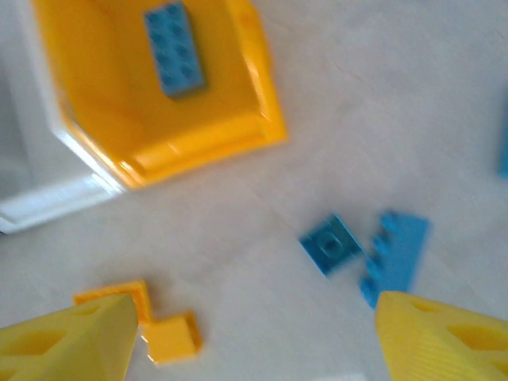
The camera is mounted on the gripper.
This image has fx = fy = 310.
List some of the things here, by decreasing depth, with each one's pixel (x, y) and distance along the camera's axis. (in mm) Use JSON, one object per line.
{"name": "white plastic bin", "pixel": [45, 175], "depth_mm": 273}
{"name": "orange toy brick", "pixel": [176, 338], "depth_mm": 236}
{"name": "orange toy brick", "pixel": [138, 290], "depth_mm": 235}
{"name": "blue toy brick", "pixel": [178, 67], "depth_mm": 222}
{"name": "orange plastic bin", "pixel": [98, 52], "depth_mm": 219}
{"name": "blue toy brick", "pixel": [330, 244], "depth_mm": 206}
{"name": "blue toy brick", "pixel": [503, 169], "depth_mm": 198}
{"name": "blue toy brick", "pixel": [398, 248], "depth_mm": 188}

